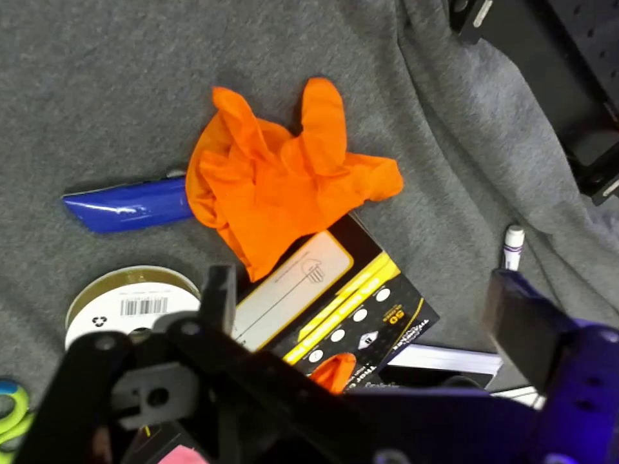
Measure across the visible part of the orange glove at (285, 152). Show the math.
Actual size: about 11.6 cm
Edge pixels: (192, 211), (344, 116)
Apparent size = sqrt((344 - 192)^2 + (211 - 116)^2) = 179 px
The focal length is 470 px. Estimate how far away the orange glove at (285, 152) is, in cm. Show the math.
Depth = focal length * actual size / apparent size = 470 * 11.6 / 179 = 30.5 cm
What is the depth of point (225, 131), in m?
0.30
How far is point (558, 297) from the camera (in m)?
0.53
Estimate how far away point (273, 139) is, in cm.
30.6
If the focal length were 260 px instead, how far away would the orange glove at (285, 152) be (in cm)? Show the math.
Depth = focal length * actual size / apparent size = 260 * 11.6 / 179 = 16.8 cm
